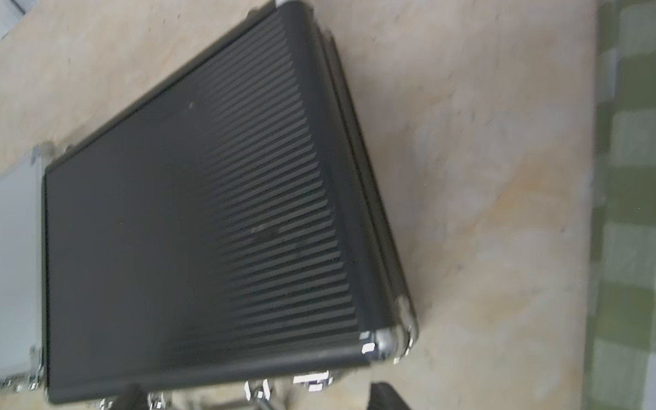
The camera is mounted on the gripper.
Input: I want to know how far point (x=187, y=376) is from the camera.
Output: About 21.9 centimeters
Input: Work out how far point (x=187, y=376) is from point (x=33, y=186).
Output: About 25.6 centimeters
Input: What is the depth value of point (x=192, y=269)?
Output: About 22.5 centimeters
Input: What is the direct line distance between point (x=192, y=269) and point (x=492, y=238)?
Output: About 17.2 centimeters
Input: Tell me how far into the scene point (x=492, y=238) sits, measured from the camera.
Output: About 21.6 centimeters
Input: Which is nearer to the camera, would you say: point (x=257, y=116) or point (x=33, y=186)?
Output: Point (x=257, y=116)
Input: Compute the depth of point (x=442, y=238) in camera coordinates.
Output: About 22.5 centimeters
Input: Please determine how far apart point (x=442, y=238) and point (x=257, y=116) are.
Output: About 12.5 centimeters
